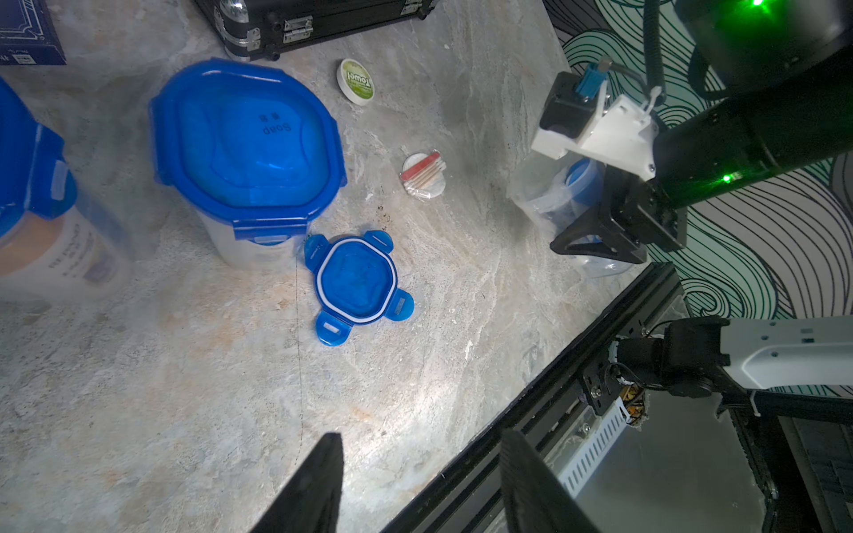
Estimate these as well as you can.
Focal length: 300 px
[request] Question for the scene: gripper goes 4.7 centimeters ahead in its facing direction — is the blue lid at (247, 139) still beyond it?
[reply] yes
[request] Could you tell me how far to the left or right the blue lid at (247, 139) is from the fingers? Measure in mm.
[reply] 87 millimeters left
